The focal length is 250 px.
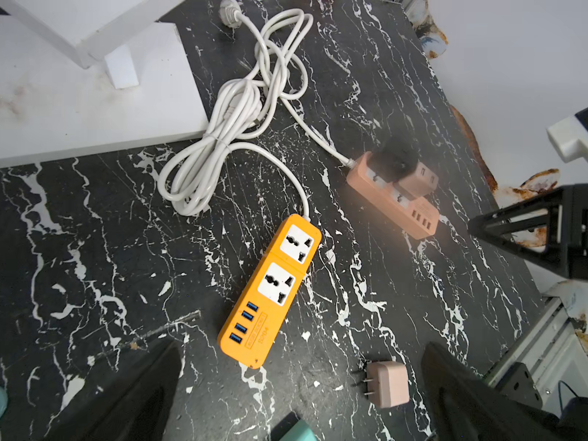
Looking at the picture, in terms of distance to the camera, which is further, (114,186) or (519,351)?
(519,351)

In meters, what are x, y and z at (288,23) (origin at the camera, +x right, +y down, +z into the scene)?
(-0.008, -0.304, 0.402)

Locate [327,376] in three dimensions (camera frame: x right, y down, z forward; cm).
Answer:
(4.1, 17.5, 29.6)

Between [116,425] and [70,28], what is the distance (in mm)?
178

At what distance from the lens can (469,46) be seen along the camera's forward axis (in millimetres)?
511

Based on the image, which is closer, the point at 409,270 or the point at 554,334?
the point at 409,270

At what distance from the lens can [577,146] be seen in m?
0.202

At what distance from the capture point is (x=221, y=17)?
1.137 feet

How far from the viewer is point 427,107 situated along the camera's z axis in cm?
49.6

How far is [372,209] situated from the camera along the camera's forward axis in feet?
1.249

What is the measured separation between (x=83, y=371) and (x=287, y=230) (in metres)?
0.219

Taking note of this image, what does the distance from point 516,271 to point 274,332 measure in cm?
50.9

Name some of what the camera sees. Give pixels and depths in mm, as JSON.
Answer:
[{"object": "orange power strip", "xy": [269, 290], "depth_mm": 265}]

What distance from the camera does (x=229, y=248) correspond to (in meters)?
0.291

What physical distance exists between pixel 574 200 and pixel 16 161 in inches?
18.80

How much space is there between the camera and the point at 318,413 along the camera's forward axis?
0.283 meters

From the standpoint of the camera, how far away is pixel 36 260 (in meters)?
0.231

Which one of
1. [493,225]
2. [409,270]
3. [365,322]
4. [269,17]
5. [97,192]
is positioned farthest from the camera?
[269,17]
